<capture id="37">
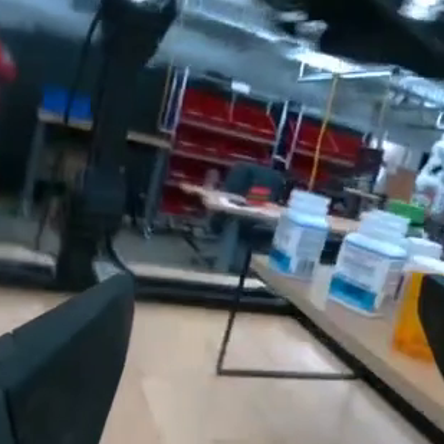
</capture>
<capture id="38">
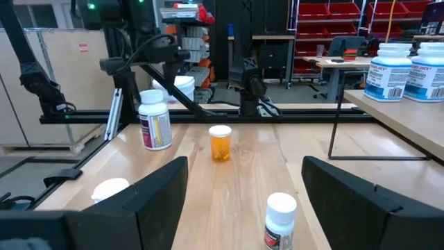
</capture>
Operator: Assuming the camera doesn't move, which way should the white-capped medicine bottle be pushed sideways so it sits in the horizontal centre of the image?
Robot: right
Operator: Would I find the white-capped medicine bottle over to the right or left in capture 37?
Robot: right
